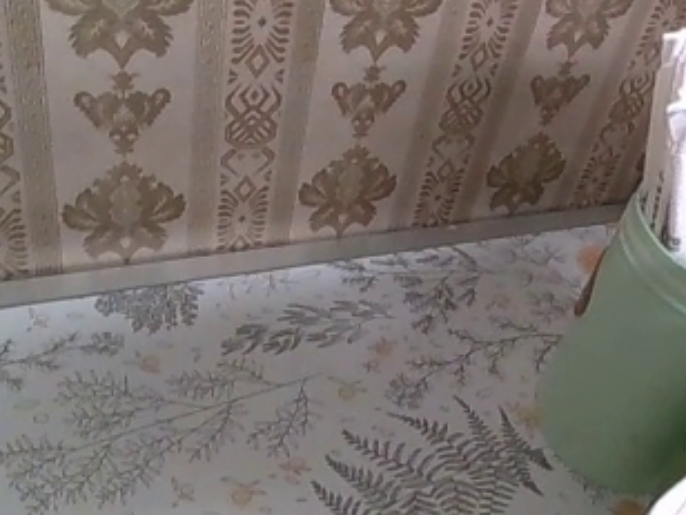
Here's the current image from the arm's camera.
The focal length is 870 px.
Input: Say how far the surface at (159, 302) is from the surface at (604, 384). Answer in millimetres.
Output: 258
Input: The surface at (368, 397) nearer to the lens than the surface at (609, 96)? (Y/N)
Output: Y
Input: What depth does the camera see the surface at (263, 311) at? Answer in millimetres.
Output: 529
